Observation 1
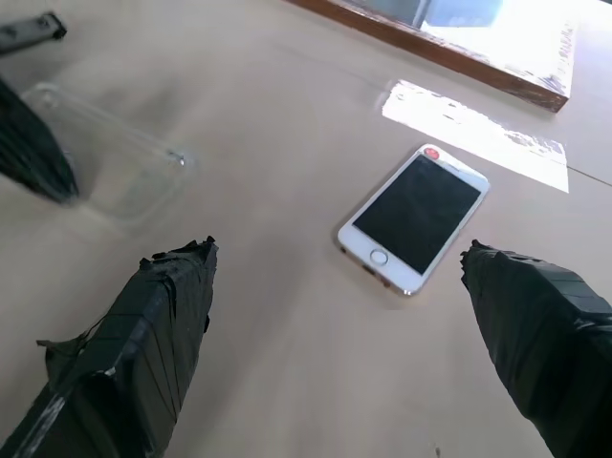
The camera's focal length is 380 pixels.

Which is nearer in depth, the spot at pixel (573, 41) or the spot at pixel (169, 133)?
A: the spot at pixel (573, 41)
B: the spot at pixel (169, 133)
B
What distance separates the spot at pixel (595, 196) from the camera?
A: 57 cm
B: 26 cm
B
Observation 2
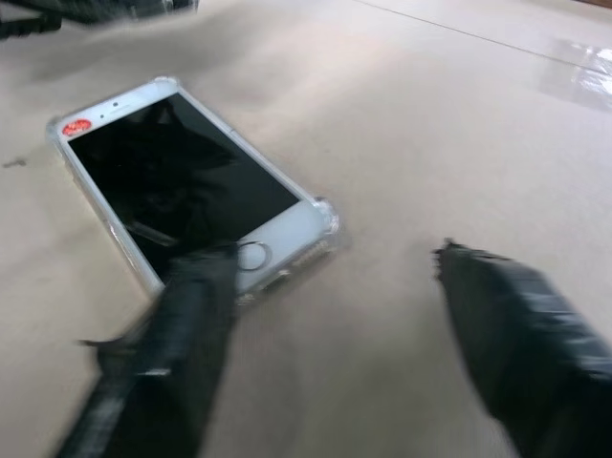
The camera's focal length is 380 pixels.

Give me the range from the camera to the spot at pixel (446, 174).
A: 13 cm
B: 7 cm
A
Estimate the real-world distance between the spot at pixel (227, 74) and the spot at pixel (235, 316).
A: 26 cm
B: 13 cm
B
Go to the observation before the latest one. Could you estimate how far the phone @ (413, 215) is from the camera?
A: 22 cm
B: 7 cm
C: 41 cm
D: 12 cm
A
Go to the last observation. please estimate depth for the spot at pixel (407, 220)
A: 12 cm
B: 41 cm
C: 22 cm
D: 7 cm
A
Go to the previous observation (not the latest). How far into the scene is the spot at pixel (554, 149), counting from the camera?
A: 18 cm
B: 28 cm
B
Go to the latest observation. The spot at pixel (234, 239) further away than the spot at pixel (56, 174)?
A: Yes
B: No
B
